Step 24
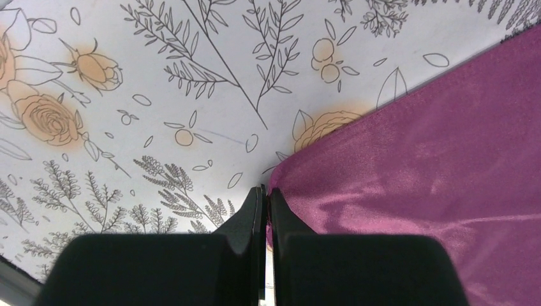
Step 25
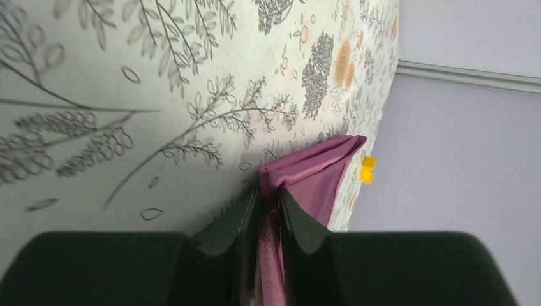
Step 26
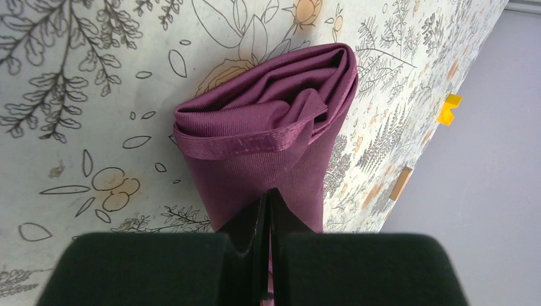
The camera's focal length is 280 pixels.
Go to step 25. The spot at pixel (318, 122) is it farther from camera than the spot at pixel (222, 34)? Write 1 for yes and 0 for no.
1

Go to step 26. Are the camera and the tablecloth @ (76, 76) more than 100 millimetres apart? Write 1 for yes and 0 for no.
0

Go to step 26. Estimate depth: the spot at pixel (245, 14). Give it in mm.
Somewhere near 96 millimetres.

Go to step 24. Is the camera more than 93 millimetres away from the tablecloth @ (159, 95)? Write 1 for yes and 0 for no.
1

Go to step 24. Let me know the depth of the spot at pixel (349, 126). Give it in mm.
I'd estimate 133 millimetres.

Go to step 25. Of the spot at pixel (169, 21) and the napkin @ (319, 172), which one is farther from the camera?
The napkin @ (319, 172) is further away.

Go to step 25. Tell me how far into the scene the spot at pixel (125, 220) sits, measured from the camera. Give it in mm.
Estimated at 81 millimetres.

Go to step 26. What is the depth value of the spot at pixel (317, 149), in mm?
Around 148 millimetres.

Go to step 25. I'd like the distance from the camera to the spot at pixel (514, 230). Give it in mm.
The spot at pixel (514, 230) sits about 633 millimetres away.

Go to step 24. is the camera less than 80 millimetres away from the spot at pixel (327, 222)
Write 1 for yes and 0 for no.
0

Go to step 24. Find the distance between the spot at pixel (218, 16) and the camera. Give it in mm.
The camera is 109 millimetres from the spot at pixel (218, 16).

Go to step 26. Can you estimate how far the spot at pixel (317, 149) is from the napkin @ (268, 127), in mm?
About 40 millimetres, straight-line.

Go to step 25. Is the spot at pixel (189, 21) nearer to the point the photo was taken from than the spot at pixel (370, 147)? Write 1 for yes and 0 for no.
1

